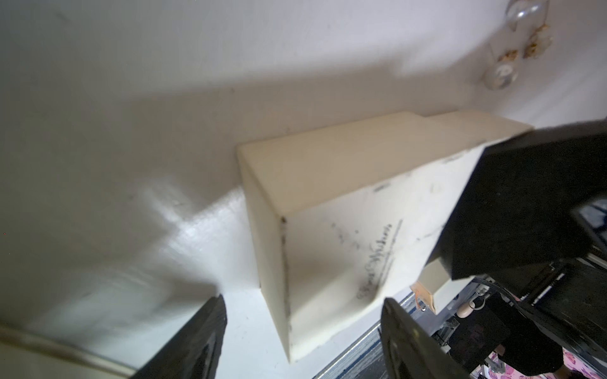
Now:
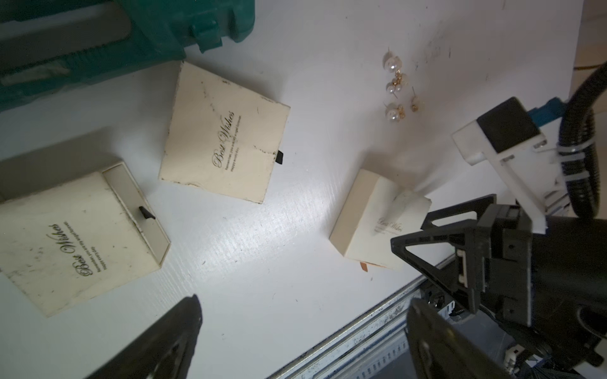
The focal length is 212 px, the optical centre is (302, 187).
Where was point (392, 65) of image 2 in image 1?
out of view
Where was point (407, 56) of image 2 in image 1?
out of view
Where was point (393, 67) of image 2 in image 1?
out of view
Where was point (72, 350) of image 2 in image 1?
out of view
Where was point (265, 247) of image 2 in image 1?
[248, 342]
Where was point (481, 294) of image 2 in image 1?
moved
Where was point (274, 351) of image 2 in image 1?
out of view
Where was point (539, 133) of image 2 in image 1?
moved
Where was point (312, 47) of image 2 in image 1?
out of view
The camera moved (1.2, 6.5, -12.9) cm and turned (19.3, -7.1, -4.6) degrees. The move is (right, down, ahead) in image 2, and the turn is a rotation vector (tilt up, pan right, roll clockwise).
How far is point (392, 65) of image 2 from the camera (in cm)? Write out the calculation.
Same point in image 1: out of view, so can't triangulate
Estimated depth ≈ 21.0 cm
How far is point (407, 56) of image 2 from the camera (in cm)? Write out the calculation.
Same point in image 1: out of view, so can't triangulate
Estimated depth ≈ 21.8 cm
